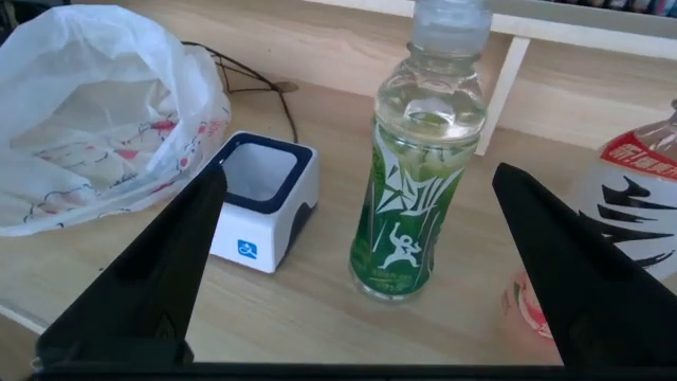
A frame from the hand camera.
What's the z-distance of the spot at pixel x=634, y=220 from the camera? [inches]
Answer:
The depth of the spot at pixel x=634, y=220 is 6.5 in.
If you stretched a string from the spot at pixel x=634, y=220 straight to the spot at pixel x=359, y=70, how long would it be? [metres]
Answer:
The spot at pixel x=634, y=220 and the spot at pixel x=359, y=70 are 0.476 m apart.
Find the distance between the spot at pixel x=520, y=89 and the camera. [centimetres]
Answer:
The estimated depth of the spot at pixel x=520, y=89 from the camera is 49.7 cm.
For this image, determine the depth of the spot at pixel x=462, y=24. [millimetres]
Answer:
From where the picture was taken, the spot at pixel x=462, y=24 is about 154 mm away.
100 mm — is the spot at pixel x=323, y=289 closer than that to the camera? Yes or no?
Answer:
no
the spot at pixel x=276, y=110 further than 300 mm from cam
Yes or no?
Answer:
yes
